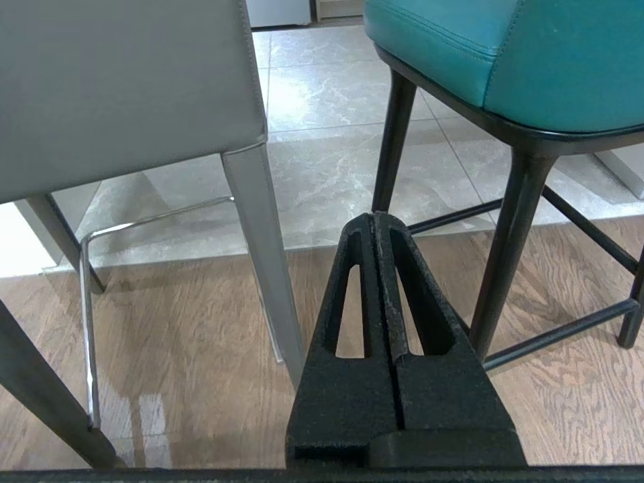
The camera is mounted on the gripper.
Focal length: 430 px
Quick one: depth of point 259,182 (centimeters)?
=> Around 47.2 cm
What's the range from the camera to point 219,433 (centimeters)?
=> Around 75.6 cm
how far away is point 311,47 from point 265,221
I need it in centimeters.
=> Around 179.9 cm
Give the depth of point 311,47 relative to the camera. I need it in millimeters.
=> Around 2061 mm
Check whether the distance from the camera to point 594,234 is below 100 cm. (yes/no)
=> Yes
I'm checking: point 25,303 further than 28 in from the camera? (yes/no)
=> Yes
